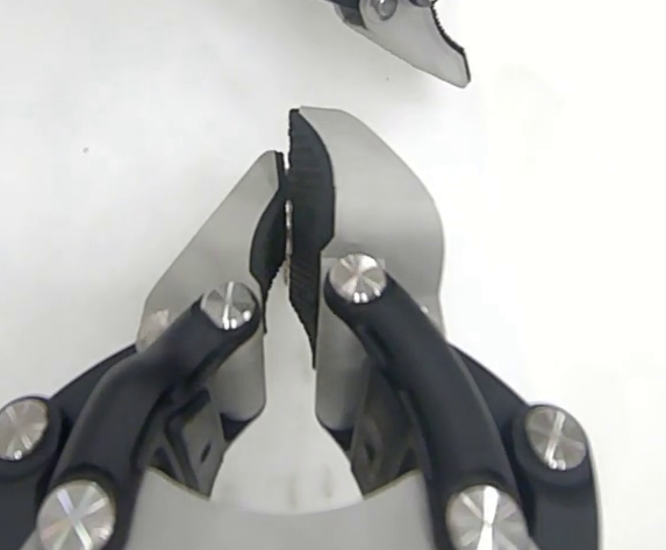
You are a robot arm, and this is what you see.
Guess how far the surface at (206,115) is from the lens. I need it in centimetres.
19 centimeters.

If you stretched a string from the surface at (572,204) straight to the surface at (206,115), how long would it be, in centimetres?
16 centimeters.

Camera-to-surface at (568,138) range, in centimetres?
25 centimeters.

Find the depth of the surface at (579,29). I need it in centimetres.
26 centimeters.

